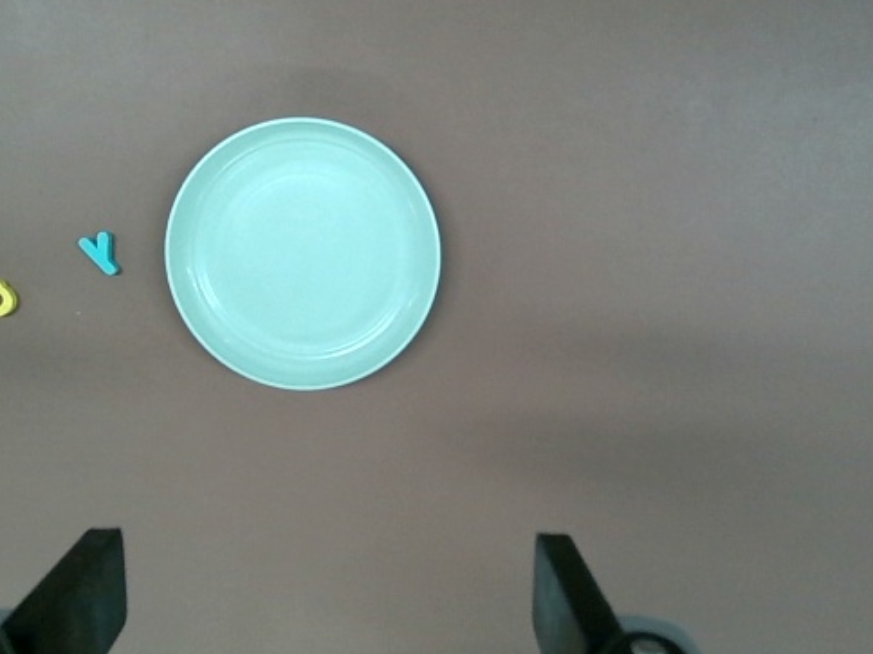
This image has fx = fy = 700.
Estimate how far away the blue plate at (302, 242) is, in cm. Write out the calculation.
True size ≈ 19.8 cm
Edge pixels: (166, 254), (439, 254)
Apparent size = 439 - 166 = 273 px
Depth = focal length × true size / apparent size = 700 × 19.8 / 273 = 50.8 cm
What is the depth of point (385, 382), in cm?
54.8
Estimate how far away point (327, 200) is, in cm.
51.3
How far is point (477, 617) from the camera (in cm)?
58.6
